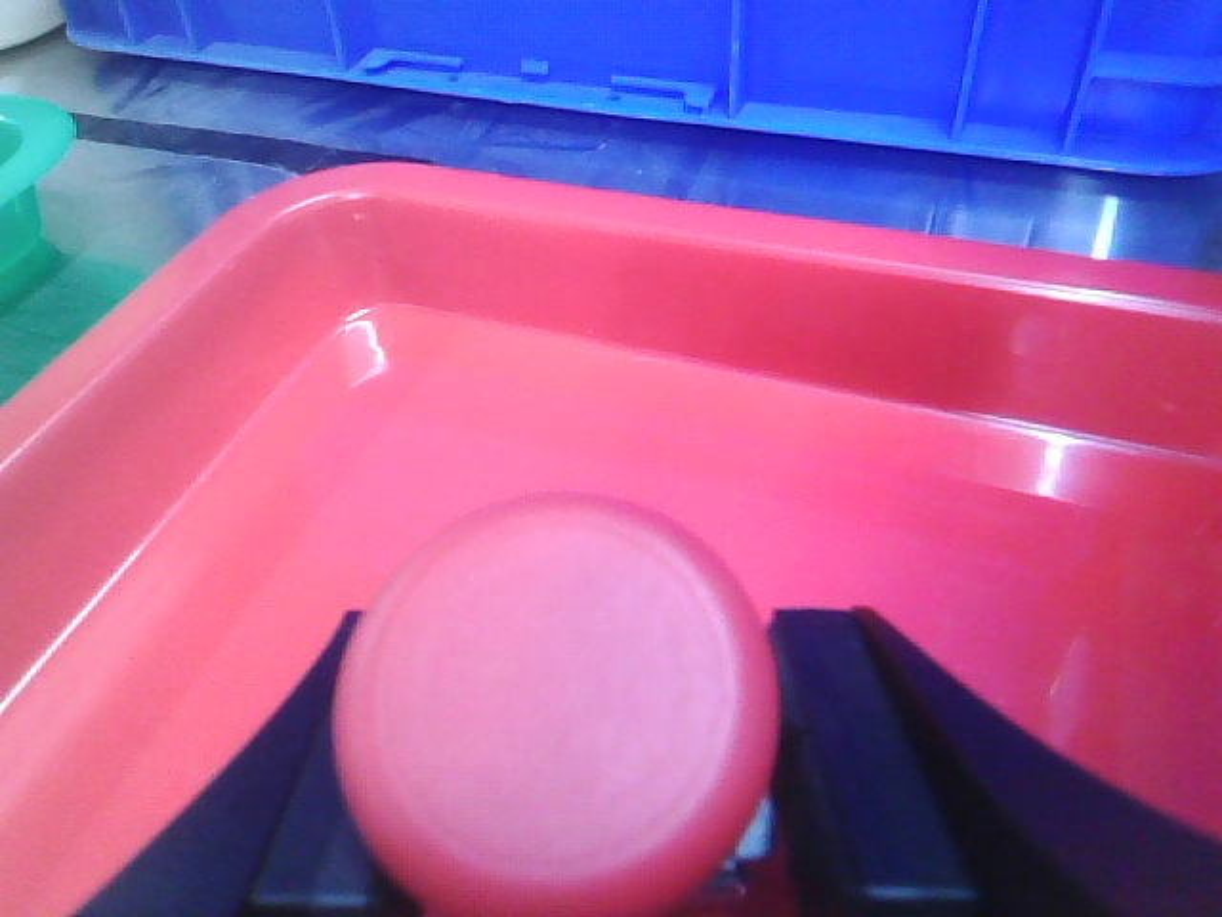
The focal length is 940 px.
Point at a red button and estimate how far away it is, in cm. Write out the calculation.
Position in the image: (558, 698)
Edges: (337, 706), (778, 706)
Size in pixels = 778 − 337 = 441 px
Physical size ≈ 3.7 cm
Depth = focal length × physical size ÷ size in pixels = 940 × 3.7 ÷ 441 = 7.9 cm
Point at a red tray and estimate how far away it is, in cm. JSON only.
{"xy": [961, 438], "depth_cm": 19.7}
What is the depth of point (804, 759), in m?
0.087
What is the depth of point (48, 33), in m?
0.394
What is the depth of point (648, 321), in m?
0.218
